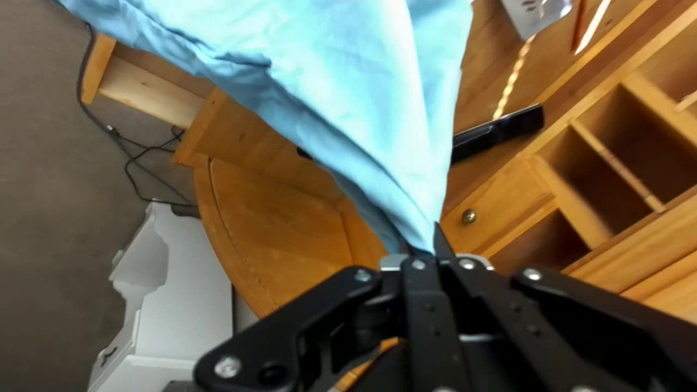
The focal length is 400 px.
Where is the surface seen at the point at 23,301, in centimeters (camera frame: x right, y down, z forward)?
(-152.5, 47.9, 185.8)

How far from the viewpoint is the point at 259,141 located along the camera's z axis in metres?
0.65

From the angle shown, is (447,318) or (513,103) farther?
(513,103)

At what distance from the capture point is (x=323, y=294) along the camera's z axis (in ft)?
0.36

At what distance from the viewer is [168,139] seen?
148.3 centimetres

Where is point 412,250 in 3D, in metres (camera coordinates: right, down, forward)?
(0.022, 0.019, 0.144)

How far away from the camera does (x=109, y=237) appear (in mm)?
1749

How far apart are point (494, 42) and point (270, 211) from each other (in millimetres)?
426

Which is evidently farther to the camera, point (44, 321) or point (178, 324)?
point (44, 321)

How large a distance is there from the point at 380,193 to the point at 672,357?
0.09m

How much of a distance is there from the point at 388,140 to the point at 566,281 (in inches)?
2.97

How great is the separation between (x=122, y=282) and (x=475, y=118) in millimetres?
1739

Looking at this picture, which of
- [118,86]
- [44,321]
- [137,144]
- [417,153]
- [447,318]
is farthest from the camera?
[44,321]

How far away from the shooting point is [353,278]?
0.387 feet

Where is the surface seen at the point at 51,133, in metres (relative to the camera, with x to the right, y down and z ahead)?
(-1.023, -0.225, 1.363)

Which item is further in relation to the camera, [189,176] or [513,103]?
[189,176]

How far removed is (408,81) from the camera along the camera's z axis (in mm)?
153

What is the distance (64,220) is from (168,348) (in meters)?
0.79

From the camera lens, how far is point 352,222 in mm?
768

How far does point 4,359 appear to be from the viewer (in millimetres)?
2082

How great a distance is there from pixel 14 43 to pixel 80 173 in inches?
19.69

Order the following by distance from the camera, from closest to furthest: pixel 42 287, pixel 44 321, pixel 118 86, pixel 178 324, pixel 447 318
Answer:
pixel 447 318, pixel 118 86, pixel 178 324, pixel 42 287, pixel 44 321

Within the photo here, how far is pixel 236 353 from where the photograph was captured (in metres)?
0.09
